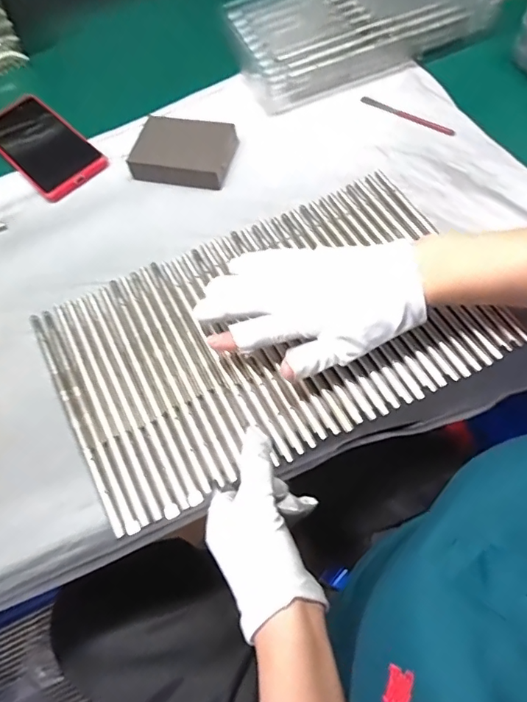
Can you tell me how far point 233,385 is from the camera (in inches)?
14.99

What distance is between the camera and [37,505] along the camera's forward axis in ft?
1.175

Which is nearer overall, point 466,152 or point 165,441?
point 165,441

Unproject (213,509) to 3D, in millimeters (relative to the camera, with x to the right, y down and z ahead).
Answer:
(-36, 114, 346)

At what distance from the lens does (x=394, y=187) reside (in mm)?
457

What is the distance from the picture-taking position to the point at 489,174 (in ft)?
1.468

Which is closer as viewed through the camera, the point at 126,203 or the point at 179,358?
the point at 179,358

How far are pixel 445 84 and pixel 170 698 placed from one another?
2.197ft

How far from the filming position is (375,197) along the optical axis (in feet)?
1.483

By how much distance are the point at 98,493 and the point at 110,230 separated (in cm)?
25.1

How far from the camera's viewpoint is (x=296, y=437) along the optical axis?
0.358 meters

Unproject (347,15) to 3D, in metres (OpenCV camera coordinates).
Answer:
(0.096, -0.381, 0.545)

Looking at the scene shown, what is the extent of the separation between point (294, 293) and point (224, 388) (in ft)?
0.303

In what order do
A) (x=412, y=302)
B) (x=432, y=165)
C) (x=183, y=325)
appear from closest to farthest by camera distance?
(x=412, y=302), (x=183, y=325), (x=432, y=165)

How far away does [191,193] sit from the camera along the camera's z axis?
48.2 cm

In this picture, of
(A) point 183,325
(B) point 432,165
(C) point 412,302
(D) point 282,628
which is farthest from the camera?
(B) point 432,165

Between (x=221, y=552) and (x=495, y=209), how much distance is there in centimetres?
37.2

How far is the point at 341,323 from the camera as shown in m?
0.346

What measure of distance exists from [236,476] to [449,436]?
284 mm

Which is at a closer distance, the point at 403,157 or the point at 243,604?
the point at 243,604

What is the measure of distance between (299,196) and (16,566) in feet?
1.280

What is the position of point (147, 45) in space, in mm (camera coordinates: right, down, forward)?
(-153, -403, 634)

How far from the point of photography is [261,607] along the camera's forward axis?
296 mm
